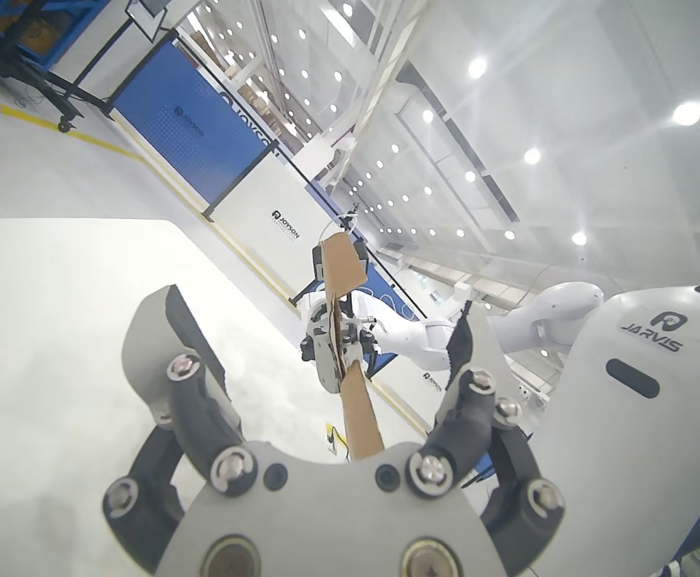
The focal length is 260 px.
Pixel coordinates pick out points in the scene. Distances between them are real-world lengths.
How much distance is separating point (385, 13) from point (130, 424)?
5.341m

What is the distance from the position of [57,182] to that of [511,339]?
7.195 ft

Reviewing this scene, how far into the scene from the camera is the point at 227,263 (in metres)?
2.552

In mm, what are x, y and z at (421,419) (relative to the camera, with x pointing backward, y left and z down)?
(-3713, -1254, 1824)

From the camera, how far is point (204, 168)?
2.779m

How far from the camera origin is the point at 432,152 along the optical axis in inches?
209.61

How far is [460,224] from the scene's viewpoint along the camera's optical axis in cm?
659.9

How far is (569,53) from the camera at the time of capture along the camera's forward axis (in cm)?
247.8

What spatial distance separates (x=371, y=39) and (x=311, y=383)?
560.9 centimetres

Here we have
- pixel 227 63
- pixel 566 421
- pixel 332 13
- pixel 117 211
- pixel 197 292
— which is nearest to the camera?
pixel 566 421

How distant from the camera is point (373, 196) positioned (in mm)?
7180

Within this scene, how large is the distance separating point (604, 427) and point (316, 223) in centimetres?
288.5

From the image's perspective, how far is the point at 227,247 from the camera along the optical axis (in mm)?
2886

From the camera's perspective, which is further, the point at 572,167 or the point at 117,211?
the point at 572,167

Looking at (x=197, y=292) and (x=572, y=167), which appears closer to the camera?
(x=197, y=292)

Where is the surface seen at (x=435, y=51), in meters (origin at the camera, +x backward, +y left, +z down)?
(-3.631, -1.478, -3.568)

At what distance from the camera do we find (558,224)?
435.6cm

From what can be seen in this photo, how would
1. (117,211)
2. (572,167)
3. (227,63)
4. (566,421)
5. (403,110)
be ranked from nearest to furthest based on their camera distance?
(566,421) < (117,211) < (572,167) < (403,110) < (227,63)

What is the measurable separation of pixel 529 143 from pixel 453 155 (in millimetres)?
1517

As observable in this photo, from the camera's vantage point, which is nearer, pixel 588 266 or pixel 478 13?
pixel 478 13

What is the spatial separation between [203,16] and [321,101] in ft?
9.810

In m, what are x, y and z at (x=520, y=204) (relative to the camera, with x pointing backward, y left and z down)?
(-4.626, -3.394, -1.625)

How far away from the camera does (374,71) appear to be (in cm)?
448.7
